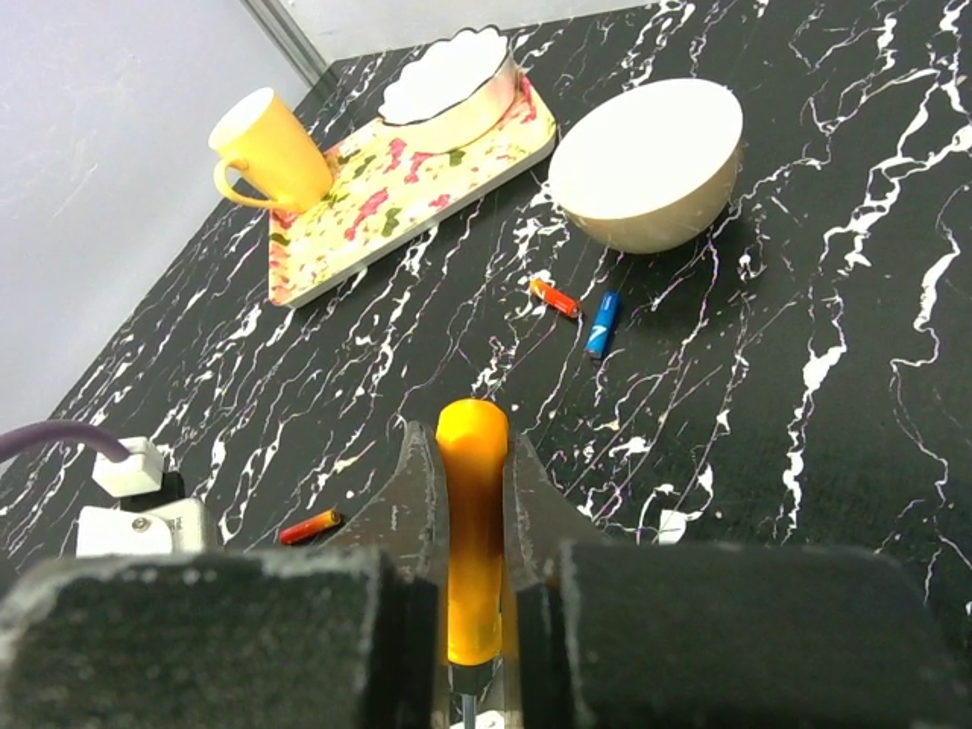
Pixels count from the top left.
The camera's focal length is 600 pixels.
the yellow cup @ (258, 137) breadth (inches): 4.1
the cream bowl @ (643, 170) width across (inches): 4.5
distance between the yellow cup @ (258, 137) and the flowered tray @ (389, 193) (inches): 5.1
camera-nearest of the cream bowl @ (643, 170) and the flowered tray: cream bowl
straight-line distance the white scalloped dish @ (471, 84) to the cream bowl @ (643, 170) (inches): 10.1
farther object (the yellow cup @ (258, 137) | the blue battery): yellow cup
